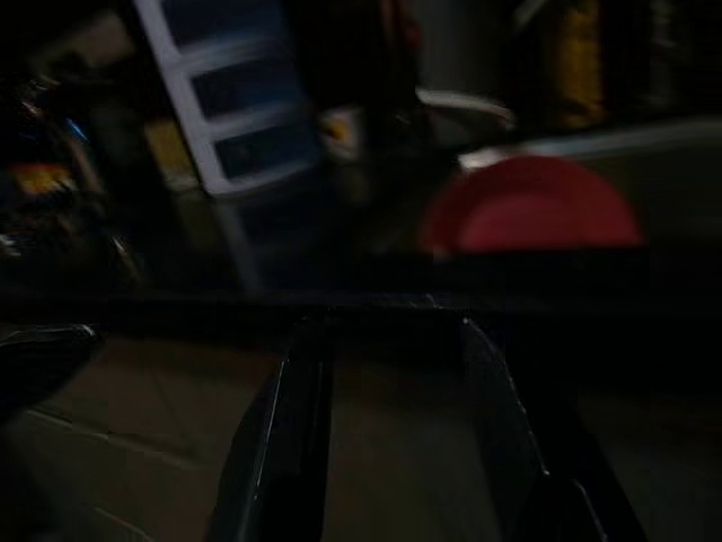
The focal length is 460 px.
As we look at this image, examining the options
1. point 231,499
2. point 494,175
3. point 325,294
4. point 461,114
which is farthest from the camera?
point 461,114

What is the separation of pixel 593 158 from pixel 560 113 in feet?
0.263

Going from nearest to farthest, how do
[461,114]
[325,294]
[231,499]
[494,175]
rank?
[231,499] → [325,294] → [494,175] → [461,114]

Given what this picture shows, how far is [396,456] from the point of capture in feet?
1.115

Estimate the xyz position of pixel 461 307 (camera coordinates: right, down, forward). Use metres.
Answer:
(0.052, 0.022, 0.239)

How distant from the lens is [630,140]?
543 mm

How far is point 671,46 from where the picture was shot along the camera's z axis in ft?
1.747

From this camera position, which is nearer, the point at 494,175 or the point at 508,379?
the point at 508,379

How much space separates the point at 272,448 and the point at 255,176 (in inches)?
28.47

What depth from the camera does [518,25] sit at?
604mm

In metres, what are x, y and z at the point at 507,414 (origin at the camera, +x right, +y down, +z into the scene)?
(0.025, 0.026, 0.080)

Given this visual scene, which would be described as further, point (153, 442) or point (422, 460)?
point (153, 442)

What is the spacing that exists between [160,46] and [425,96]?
0.416 m

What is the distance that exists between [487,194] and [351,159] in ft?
1.223

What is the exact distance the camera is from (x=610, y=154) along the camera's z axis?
21.97 inches

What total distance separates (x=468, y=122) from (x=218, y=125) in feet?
1.280

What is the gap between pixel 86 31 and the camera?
2.944ft

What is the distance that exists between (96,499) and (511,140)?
2.997 ft

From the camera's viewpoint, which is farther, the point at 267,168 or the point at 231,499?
the point at 267,168

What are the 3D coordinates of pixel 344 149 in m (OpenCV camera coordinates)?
(-0.029, -0.201, 0.796)

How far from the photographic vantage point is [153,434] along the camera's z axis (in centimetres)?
54.6

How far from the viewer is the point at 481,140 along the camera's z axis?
2.110ft

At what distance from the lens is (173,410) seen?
1.613 feet
